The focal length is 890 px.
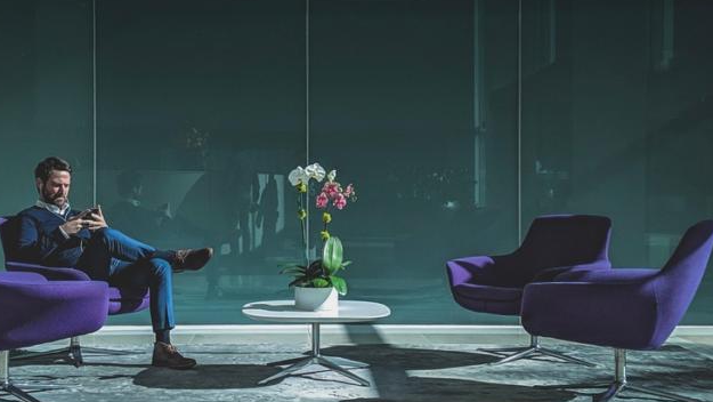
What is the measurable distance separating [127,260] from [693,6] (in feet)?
14.9

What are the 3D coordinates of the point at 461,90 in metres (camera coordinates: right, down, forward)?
(0.77, -0.81, 6.61)

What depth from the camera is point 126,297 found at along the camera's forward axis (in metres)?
5.03

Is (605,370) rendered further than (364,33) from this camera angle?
No

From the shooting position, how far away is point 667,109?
678 cm

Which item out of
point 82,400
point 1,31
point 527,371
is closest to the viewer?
point 82,400

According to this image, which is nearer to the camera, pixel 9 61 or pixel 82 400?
pixel 82 400

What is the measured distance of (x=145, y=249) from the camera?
5.30 meters

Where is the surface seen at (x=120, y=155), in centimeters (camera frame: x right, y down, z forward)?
(-172, -33, 637)

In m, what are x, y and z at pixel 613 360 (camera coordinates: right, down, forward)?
(1.52, 0.95, 5.53)

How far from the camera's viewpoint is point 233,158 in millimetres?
6447

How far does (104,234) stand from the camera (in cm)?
520

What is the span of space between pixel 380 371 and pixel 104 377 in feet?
4.98

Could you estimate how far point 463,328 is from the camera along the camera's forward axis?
667 cm

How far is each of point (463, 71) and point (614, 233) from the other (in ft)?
5.32

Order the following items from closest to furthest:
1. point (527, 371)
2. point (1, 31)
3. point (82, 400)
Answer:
point (82, 400)
point (527, 371)
point (1, 31)

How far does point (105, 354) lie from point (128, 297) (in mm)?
570

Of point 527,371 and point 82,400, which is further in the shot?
point 527,371

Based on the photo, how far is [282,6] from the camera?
6479mm

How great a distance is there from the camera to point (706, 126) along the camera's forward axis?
6.80 metres

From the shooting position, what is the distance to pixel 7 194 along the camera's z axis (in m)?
6.32

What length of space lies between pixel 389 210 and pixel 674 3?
2622 millimetres

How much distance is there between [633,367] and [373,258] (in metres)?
2.03
